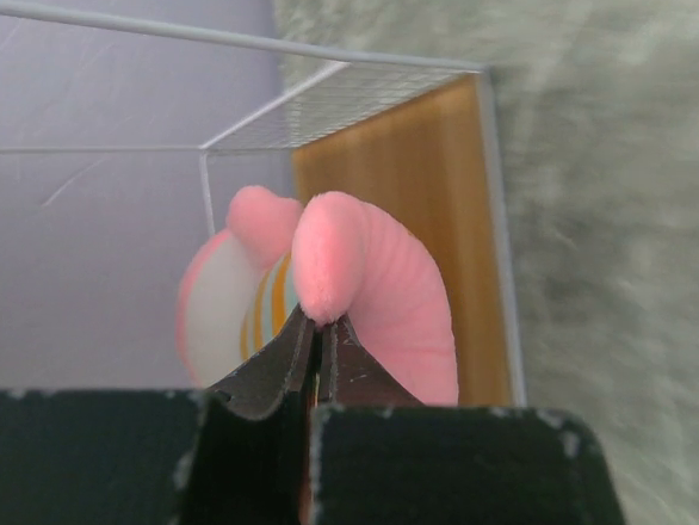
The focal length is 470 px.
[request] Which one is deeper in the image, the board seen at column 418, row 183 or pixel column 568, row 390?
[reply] The board seen at column 418, row 183
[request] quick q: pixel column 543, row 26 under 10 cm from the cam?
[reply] No
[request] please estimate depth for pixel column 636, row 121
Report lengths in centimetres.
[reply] Approximately 17.6 cm
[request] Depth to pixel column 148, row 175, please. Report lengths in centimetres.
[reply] Approximately 34.8 cm
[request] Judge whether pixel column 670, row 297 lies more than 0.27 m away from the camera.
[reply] No
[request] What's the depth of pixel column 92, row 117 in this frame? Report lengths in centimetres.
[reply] Approximately 33.4 cm
